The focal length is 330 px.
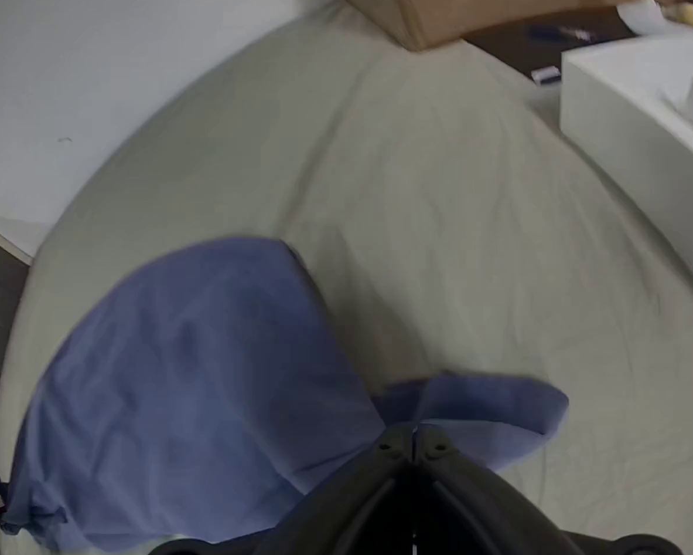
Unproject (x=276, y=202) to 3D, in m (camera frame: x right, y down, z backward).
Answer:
(-0.061, -0.063, -0.278)

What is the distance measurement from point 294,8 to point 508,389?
98.4 cm

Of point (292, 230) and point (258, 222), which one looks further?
point (258, 222)

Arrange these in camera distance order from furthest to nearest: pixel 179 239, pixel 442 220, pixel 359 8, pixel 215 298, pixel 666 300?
1. pixel 359 8
2. pixel 179 239
3. pixel 215 298
4. pixel 442 220
5. pixel 666 300

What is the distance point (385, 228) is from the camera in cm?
21.4

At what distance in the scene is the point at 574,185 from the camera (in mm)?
169

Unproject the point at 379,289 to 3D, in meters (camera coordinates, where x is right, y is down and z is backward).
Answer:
(0.019, 0.007, -0.194)

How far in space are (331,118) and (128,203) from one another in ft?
1.277

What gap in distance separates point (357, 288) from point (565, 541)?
16.9 cm

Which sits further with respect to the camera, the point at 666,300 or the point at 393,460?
the point at 666,300

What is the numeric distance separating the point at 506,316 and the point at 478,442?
65 millimetres

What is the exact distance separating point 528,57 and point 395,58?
0.157 meters

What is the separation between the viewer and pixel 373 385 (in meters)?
0.168

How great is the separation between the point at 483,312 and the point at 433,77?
0.258 meters

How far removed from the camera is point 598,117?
14.5 centimetres

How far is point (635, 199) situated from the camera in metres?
0.143

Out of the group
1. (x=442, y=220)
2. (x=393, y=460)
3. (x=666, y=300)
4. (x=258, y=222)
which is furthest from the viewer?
(x=258, y=222)

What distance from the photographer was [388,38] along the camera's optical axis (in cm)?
39.5

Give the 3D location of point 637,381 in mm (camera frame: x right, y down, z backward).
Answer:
(132, 49, -108)

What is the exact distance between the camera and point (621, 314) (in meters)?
0.125

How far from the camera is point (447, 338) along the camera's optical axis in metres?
0.162

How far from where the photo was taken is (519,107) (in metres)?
0.222
